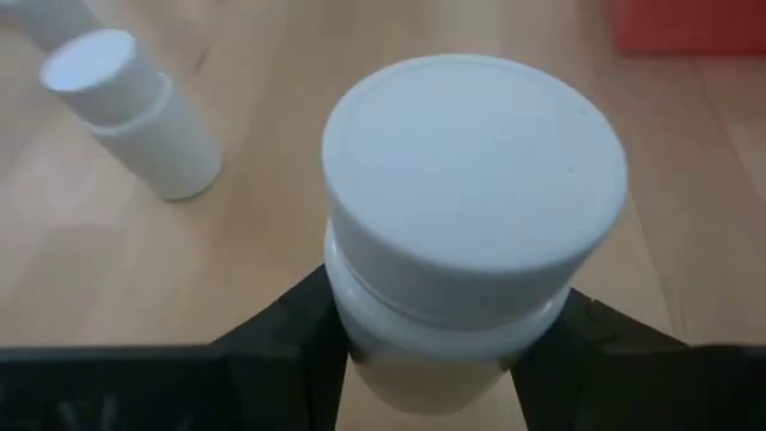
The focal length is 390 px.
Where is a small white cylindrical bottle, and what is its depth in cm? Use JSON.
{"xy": [99, 72], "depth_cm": 14.5}
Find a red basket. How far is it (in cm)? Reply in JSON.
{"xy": [661, 25], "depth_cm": 18.6}
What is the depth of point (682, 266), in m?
0.150
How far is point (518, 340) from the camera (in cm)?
6.0
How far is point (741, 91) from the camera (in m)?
0.190
